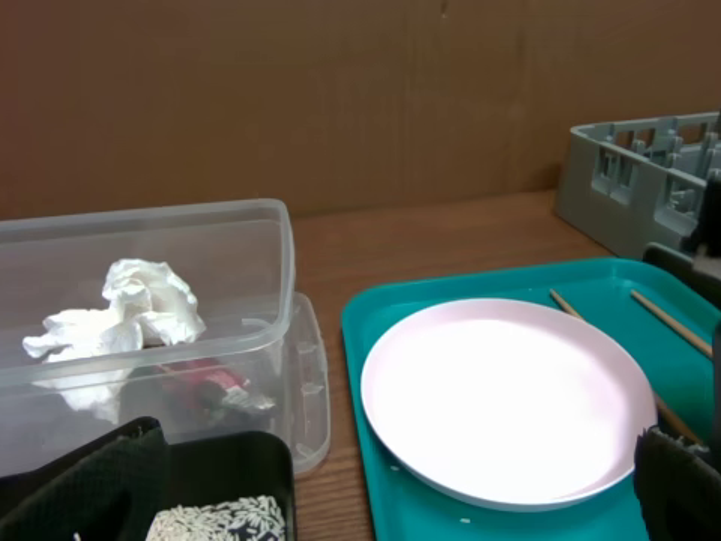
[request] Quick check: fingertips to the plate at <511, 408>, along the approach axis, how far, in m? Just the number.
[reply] 0.180
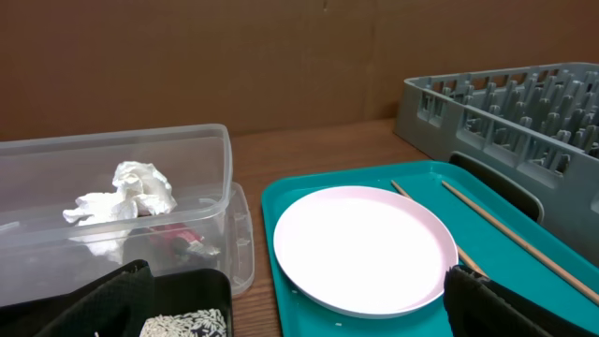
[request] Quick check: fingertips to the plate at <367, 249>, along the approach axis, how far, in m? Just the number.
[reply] 0.186
